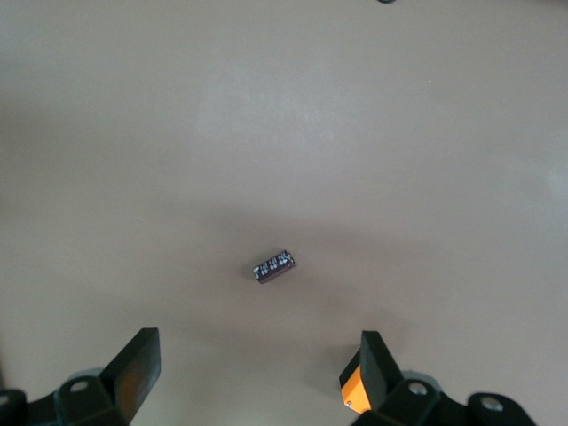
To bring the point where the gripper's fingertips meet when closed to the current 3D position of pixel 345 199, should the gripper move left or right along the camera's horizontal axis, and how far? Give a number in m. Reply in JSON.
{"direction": "right", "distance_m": 0.104}

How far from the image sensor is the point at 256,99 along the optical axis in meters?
0.517

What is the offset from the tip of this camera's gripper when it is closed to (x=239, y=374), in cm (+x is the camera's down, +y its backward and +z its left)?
(21.6, -42.3, 7.0)

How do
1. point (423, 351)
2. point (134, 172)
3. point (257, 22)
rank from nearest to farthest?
point (257, 22), point (134, 172), point (423, 351)

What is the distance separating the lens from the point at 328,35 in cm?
50.1

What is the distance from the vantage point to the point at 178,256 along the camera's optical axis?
556mm

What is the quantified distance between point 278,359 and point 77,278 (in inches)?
14.23

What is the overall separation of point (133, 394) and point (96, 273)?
0.510 meters

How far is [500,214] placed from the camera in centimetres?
53.7

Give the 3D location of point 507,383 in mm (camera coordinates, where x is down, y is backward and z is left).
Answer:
(290, -582, -378)

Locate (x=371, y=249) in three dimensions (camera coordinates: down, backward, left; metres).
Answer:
(0.057, -0.549, -0.136)

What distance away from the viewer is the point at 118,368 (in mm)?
117

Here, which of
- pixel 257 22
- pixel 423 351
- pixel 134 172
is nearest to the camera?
pixel 257 22

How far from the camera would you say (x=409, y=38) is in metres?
0.499

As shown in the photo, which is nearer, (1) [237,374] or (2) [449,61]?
(2) [449,61]

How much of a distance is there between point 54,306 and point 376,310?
540 mm

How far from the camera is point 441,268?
0.552 m

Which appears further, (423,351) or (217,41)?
(423,351)

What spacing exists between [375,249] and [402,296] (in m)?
0.092

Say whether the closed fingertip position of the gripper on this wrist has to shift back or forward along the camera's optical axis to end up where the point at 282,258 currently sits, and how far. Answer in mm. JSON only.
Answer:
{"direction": "forward", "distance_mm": 371}

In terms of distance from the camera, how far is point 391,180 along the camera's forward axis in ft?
1.746

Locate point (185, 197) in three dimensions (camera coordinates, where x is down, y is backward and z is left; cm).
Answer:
(-2.7, -54.1, 16.0)

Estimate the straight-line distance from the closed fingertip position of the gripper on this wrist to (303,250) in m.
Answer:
0.390

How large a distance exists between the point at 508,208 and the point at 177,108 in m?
0.537

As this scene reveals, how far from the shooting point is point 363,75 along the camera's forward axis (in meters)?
0.509

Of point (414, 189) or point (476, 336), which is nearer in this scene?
point (414, 189)

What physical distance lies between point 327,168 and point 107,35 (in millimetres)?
383
